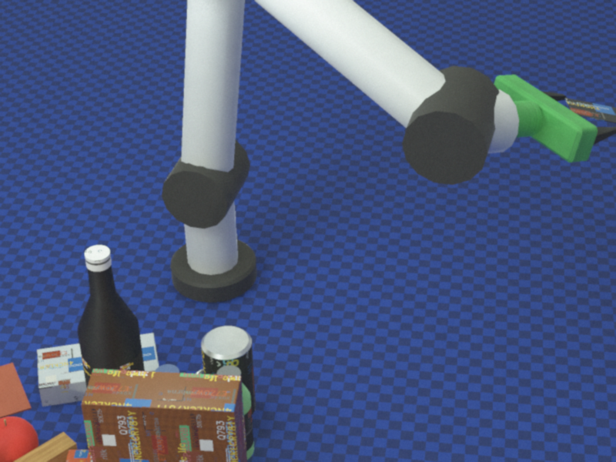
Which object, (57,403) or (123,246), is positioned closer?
(57,403)

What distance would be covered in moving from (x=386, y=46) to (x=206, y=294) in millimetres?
564

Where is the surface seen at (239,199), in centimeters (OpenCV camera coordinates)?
(-11.3, -5.3, 219.6)

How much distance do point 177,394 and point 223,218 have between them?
1.610ft

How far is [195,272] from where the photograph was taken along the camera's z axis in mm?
1981

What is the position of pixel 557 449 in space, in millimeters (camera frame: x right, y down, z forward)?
(323, 283, 1716)

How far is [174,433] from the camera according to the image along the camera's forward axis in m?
1.48

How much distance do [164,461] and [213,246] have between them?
49.7 centimetres

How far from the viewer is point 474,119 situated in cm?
149.1

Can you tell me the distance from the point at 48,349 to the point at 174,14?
109.8 centimetres

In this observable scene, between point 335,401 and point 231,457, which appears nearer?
point 231,457

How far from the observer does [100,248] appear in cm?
158.7

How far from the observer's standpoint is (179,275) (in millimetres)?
1976

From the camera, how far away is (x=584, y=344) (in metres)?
1.88

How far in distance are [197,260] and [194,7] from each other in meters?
0.42

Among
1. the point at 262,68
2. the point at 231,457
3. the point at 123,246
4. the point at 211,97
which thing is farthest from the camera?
the point at 262,68

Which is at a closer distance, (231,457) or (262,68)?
(231,457)

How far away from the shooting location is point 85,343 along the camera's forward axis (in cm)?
162.5

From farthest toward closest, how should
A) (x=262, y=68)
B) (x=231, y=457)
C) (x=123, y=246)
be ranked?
(x=262, y=68), (x=123, y=246), (x=231, y=457)

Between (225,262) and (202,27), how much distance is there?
1.303ft

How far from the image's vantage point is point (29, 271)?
2049 millimetres

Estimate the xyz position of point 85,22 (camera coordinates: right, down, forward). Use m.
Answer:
(-0.459, -0.429, 2.728)

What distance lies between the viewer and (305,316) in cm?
194.5
